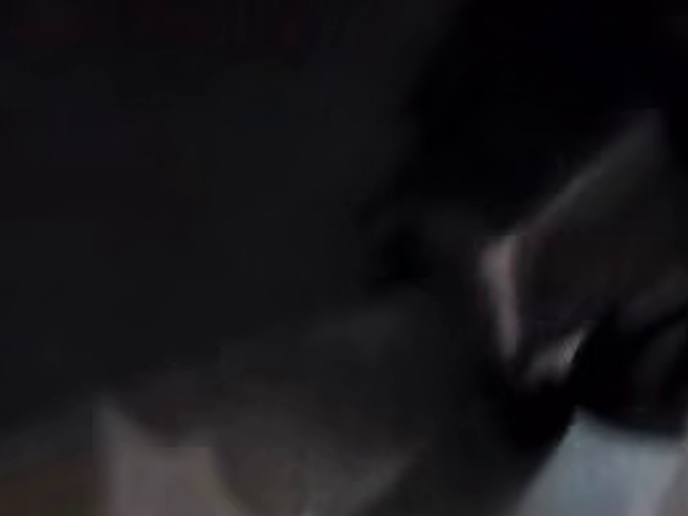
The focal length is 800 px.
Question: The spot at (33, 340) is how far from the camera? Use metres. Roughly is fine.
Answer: 0.07 metres.

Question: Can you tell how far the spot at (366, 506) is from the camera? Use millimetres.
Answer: 83 millimetres.

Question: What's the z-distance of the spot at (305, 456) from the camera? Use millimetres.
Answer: 83 millimetres.

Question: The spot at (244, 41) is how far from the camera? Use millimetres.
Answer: 88 millimetres.

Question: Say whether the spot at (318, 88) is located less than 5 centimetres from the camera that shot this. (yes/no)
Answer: No.

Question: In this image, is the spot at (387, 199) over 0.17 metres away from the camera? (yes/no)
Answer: No.

